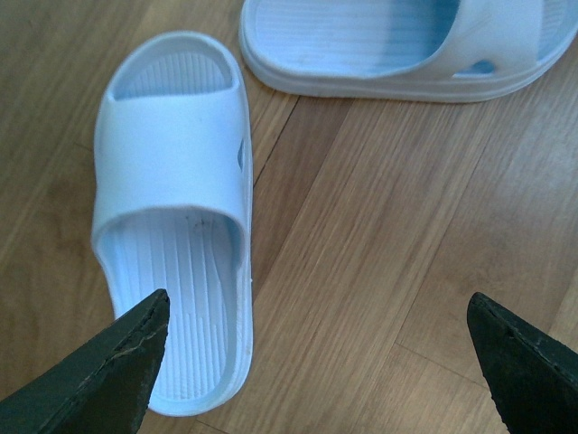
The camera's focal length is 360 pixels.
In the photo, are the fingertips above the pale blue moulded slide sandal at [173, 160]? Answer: No.
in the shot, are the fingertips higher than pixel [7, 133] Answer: No.
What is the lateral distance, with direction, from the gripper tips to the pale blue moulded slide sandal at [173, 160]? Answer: Left: 2.8 inches.
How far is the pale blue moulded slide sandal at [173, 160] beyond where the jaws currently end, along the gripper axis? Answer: Roughly 4.4 inches.
